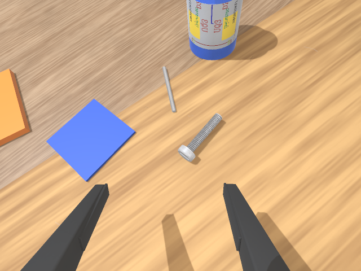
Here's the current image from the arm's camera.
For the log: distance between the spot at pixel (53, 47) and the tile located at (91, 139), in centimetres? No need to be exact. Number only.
14

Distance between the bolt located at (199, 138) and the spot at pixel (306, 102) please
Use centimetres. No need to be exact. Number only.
11

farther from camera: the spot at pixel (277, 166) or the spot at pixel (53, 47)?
spot at pixel (53, 47)

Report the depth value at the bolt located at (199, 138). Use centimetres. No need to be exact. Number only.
19

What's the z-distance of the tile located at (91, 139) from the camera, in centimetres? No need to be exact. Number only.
21

